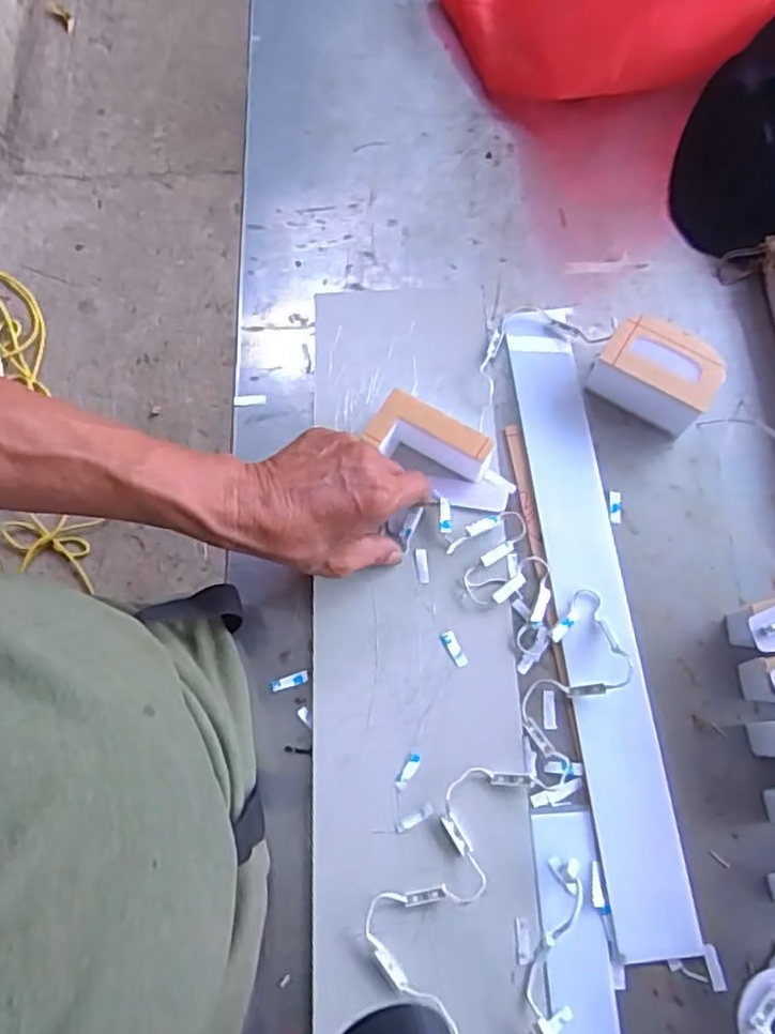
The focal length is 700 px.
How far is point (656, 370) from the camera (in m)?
0.494
